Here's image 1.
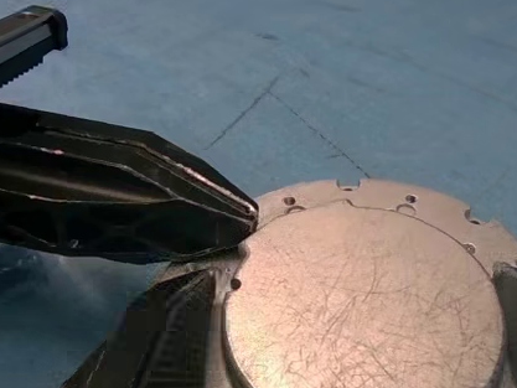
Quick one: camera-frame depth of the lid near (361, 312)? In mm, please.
92mm.
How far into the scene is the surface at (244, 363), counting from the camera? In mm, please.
87mm.
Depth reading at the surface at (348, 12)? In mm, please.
298mm.
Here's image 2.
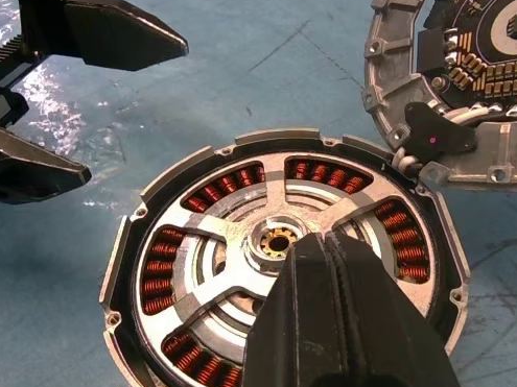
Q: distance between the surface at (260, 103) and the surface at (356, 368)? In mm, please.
162mm.
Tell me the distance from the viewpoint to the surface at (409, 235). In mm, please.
112mm.
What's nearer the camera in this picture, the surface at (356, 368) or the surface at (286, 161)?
The surface at (356, 368).
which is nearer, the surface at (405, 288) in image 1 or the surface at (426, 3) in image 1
The surface at (405, 288) in image 1.
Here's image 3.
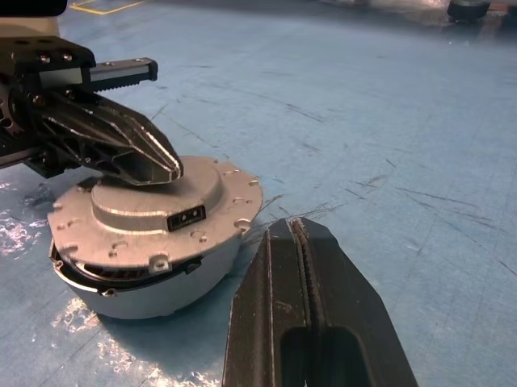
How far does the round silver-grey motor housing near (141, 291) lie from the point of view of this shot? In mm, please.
131mm.
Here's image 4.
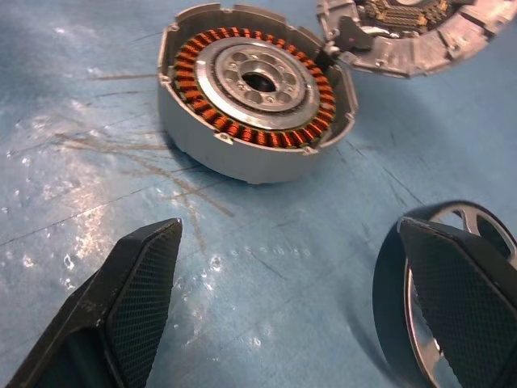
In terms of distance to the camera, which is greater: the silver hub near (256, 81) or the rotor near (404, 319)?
The silver hub.
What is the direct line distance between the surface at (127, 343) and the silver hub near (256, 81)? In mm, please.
127mm.
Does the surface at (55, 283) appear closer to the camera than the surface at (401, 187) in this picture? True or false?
True.
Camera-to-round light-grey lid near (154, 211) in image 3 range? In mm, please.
127mm.
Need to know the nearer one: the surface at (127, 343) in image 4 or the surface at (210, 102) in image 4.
The surface at (127, 343) in image 4.
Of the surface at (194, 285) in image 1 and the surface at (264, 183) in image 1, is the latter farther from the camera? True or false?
True.
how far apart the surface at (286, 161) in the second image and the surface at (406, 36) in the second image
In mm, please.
54mm.
